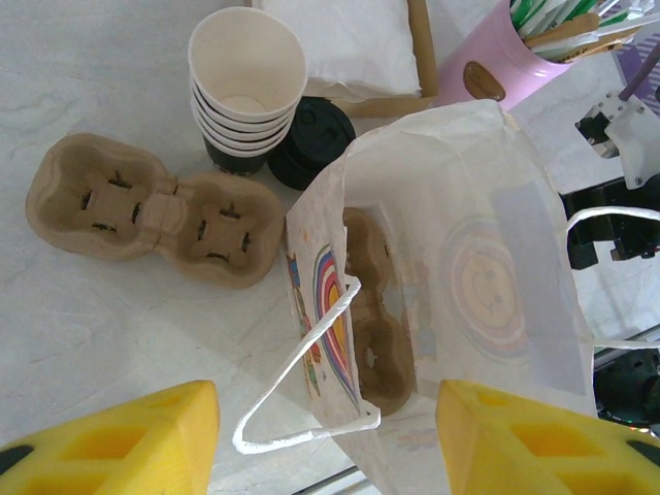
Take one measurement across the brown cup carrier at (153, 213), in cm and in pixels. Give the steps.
Real size ~ 21.8 cm
Edges: (34, 179), (277, 250)
Size in the image = sqrt((277 - 34)**2 + (250 - 179)**2) = 253 px
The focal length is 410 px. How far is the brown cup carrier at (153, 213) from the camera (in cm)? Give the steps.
Depth = focal length * real size / size in the image = 410 * 21.8 / 253 = 35.3 cm
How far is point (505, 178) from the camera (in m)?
0.266
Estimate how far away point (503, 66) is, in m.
0.428
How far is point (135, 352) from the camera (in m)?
0.406
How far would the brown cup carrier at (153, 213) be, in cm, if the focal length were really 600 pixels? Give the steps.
Depth = focal length * real size / size in the image = 600 * 21.8 / 253 = 51.7 cm
